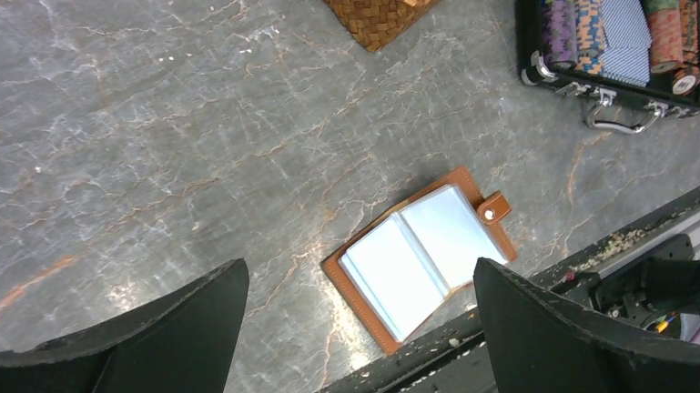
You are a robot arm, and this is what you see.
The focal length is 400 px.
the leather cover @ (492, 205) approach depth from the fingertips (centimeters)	14.8
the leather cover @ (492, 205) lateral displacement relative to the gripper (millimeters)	113 to the right
